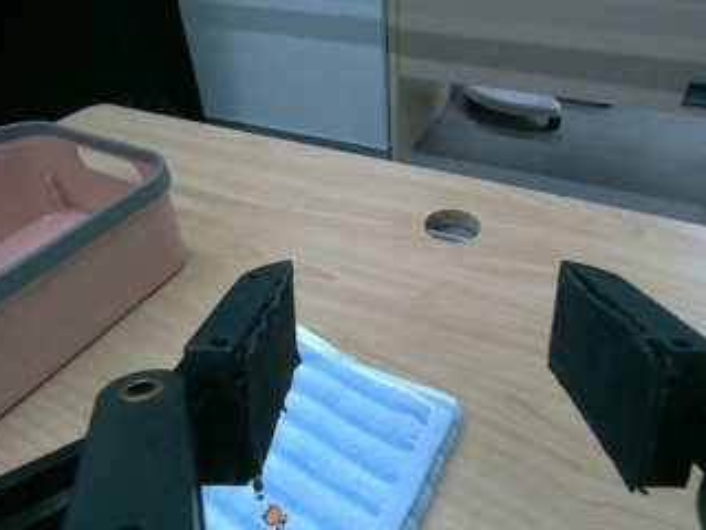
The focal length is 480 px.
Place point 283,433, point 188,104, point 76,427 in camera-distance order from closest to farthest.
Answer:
point 283,433 → point 76,427 → point 188,104

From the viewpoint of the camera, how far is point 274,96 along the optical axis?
5.409 feet

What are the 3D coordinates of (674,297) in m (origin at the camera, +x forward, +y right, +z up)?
(0.339, 0.238, -0.024)

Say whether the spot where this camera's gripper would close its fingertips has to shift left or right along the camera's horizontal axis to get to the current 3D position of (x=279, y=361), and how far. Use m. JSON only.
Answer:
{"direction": "left", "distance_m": 0.029}

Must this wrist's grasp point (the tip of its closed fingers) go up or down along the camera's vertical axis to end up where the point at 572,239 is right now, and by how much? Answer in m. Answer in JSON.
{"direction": "up", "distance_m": 0.028}

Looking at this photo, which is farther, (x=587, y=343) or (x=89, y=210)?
(x=89, y=210)

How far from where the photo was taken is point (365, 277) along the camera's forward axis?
1.246 feet

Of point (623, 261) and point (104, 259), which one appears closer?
point (104, 259)

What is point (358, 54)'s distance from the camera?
1.426 metres

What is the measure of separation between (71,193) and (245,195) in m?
0.157

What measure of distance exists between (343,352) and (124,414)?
0.875 ft

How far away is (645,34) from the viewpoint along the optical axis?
1.087m

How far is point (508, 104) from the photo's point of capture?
1.756 m

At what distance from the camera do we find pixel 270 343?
81 millimetres

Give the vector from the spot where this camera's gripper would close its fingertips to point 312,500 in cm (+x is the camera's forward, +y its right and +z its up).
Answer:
(12.8, -3.6, -11.0)

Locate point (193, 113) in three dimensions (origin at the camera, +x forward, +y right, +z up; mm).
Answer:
(1588, -515, 491)

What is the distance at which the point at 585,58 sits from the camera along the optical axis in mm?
1181

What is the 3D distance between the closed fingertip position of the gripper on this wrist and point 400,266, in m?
0.277

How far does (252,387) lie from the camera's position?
73mm

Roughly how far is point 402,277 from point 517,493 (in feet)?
0.584

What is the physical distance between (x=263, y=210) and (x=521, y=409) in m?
0.291

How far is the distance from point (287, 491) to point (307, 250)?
0.690ft

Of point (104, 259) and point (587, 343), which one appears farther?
point (104, 259)

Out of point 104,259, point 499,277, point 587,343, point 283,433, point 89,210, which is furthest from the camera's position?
point 89,210

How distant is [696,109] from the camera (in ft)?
3.690

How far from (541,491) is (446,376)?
85mm

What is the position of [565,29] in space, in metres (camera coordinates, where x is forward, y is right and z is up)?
(1.164, 0.535, 0.590)
